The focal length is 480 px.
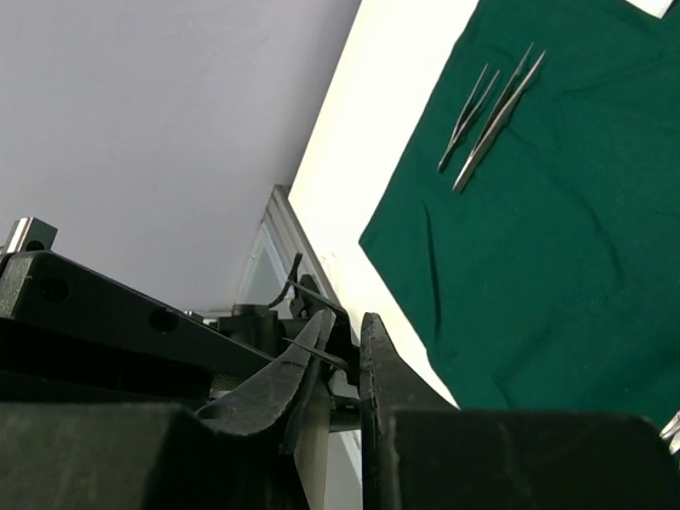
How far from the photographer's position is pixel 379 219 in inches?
21.01

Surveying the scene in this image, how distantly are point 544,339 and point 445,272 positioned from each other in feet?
0.39

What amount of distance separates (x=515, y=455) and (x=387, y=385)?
5.7cm

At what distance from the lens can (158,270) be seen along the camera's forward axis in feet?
2.74

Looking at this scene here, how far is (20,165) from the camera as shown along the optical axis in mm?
645

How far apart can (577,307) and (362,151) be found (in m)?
0.33

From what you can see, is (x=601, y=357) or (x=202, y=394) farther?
(x=601, y=357)

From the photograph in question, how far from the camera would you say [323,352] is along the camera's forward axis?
108mm

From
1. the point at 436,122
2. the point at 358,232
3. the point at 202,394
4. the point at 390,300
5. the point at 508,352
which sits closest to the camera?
the point at 202,394

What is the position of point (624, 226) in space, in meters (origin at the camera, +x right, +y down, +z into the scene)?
(0.182, -0.018, 0.295)

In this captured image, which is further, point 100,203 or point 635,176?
point 100,203

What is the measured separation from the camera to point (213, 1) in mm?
594

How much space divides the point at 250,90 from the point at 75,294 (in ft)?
1.95

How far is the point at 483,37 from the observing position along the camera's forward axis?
41.0 cm

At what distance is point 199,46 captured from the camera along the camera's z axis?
62.3cm

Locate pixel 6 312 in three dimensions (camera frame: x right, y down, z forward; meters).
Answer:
(-0.090, 0.016, 0.132)

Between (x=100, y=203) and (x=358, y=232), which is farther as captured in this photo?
(x=100, y=203)

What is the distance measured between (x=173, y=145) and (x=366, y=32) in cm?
31.4

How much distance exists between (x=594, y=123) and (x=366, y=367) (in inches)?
11.77

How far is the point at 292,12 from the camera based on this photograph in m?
0.63

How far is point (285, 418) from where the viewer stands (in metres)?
0.07

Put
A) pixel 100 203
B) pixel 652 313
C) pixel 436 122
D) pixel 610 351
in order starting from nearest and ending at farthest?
pixel 652 313 → pixel 610 351 → pixel 436 122 → pixel 100 203

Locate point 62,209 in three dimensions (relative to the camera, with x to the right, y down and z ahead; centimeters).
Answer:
(-39.9, -6.5, 70.4)
